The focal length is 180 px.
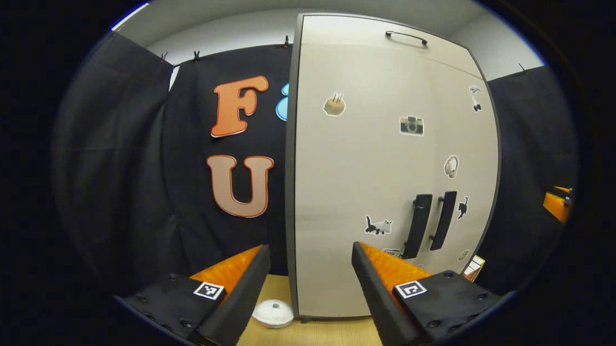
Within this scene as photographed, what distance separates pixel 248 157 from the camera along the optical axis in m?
0.747

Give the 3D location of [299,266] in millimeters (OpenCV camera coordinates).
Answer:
(-17, 209, 300)

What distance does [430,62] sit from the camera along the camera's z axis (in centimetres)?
24.5

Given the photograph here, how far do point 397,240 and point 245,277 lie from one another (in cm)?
29.3

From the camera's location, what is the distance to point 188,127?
2.387 ft

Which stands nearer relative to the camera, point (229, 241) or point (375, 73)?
point (375, 73)

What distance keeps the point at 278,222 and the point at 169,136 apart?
2.441 ft

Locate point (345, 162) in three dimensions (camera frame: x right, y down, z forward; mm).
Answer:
(60, -18, 275)

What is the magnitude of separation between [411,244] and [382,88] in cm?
31.9

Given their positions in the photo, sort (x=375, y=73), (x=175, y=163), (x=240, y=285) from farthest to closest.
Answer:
(x=175, y=163), (x=375, y=73), (x=240, y=285)

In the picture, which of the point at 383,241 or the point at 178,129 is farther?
the point at 178,129

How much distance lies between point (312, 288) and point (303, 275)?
52 millimetres

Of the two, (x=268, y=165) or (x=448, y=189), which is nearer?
(x=448, y=189)

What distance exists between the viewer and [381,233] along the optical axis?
0.281 meters

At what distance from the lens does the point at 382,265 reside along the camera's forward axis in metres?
0.096

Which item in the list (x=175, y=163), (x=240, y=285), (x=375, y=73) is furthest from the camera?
(x=175, y=163)

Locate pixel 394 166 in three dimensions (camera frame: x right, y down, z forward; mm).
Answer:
(145, -11, 270)

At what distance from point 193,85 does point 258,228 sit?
0.945 metres

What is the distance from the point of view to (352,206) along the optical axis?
280 millimetres

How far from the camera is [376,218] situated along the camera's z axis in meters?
0.279

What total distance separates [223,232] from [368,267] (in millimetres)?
872

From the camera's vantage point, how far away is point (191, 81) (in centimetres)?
71.1

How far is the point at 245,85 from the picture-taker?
720 millimetres
